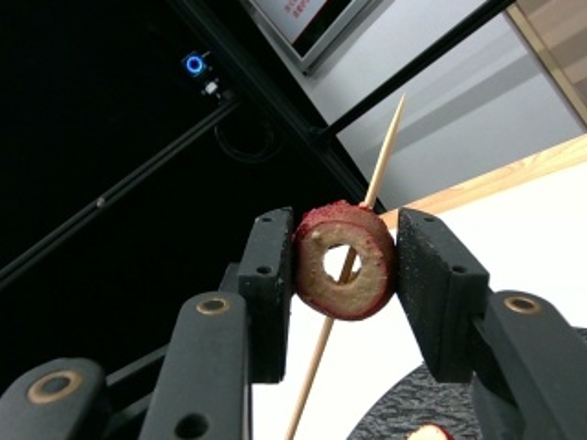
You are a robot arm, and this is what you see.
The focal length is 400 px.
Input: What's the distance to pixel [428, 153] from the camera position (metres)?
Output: around 1.68 m
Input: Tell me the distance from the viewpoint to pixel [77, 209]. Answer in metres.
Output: around 1.20 m
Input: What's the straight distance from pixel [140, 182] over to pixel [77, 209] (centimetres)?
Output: around 19 cm
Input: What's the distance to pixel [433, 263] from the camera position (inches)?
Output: around 3 in
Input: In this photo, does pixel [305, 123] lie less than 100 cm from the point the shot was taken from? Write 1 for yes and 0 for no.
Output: 0
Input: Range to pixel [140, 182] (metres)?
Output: around 1.28 m
